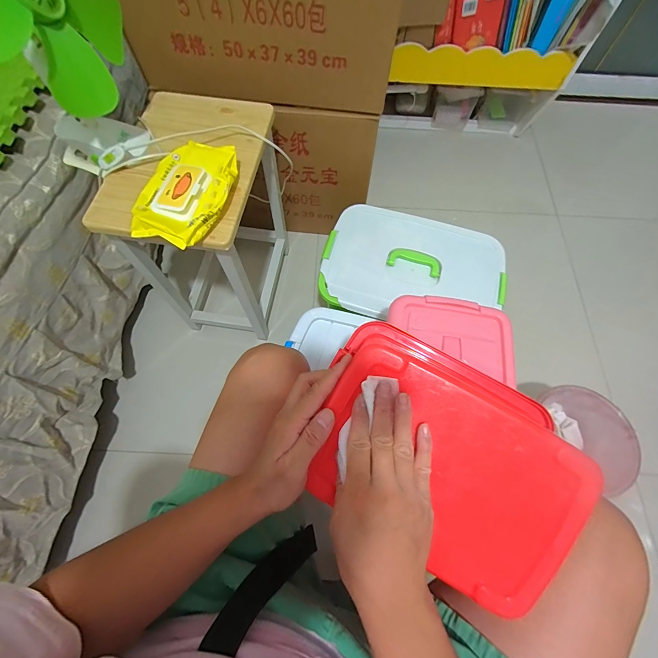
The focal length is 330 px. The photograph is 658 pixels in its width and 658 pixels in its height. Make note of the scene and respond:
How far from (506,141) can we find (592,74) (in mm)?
609

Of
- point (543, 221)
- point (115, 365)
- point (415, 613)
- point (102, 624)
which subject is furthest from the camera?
point (543, 221)

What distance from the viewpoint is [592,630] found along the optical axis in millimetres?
292

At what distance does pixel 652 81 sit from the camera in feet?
4.672

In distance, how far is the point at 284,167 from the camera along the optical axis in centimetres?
81.5

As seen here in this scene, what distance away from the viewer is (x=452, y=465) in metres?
0.281

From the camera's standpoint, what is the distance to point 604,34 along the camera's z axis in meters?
1.257

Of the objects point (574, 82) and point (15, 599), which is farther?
point (574, 82)

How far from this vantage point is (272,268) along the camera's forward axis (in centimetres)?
91.4

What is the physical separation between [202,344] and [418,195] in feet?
2.954

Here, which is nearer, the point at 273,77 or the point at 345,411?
the point at 345,411

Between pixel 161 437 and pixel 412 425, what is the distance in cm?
79.8

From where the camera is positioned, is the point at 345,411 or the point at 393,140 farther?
the point at 393,140

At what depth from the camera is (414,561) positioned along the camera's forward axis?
24.0cm

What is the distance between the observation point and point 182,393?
900mm

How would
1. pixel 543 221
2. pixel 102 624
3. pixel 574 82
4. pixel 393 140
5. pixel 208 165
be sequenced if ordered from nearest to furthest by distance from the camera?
pixel 102 624 → pixel 208 165 → pixel 543 221 → pixel 393 140 → pixel 574 82

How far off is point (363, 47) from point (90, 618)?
83.5cm

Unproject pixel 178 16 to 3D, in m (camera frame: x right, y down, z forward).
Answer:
(-0.258, -0.536, 0.561)

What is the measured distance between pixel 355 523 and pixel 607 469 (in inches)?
27.85

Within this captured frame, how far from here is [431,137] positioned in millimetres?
1283

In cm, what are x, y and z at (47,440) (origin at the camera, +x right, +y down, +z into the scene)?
(-53.6, 21.2, 62.2)

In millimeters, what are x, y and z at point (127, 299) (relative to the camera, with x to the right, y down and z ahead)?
(-538, -79, 873)

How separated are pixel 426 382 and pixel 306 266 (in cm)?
76.9
